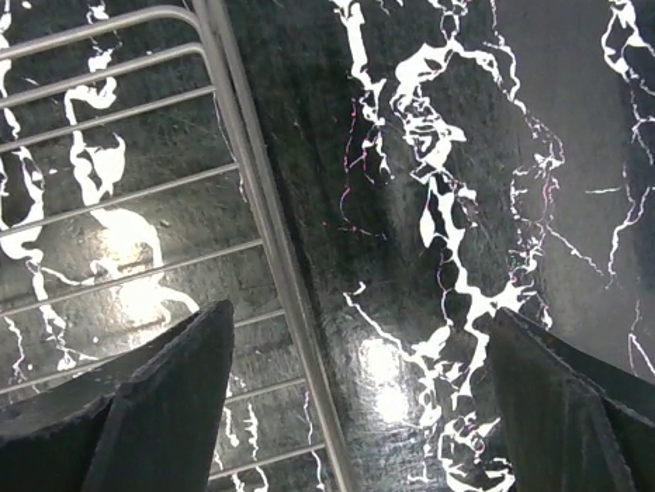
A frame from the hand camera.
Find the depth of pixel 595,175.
about 23.7 centimetres

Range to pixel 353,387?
about 25.3 centimetres

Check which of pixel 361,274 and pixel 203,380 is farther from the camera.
pixel 361,274

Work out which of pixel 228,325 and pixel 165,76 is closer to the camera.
pixel 228,325

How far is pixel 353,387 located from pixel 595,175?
about 14.5 centimetres

